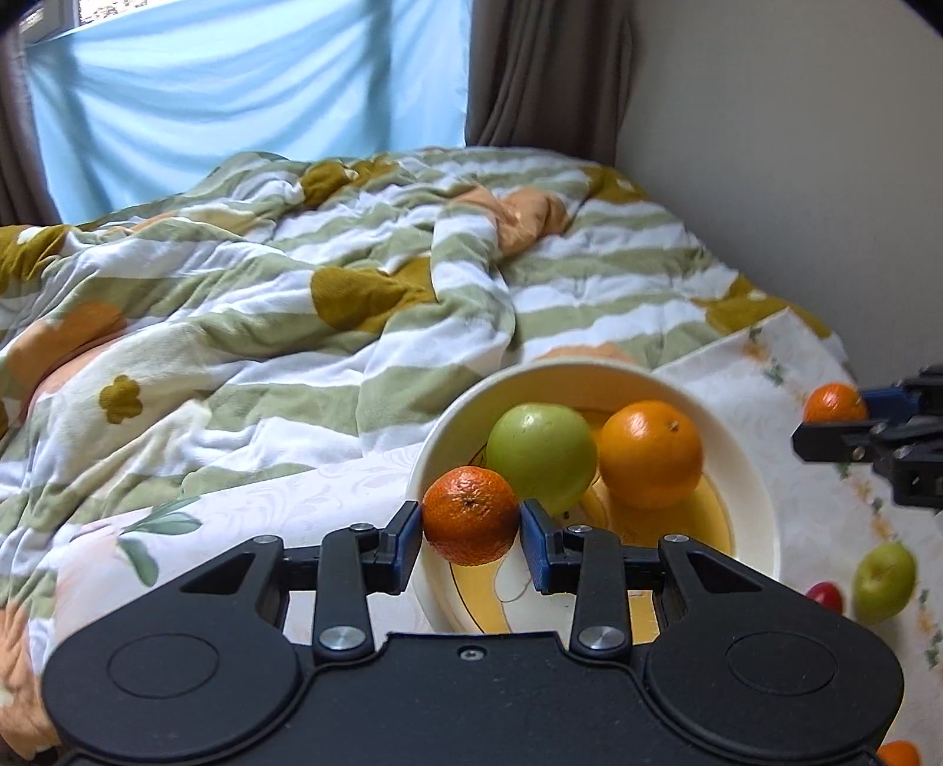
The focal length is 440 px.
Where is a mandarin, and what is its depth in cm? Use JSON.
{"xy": [470, 514], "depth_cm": 13.5}
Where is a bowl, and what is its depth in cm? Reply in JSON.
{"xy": [448, 425], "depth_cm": 21.3}
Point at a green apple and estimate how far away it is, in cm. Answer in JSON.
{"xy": [543, 457], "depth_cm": 18.8}
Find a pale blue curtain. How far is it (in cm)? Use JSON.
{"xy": [236, 106], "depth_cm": 84.8}
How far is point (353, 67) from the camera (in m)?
0.90
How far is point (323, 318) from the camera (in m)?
0.53
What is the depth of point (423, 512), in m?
0.14
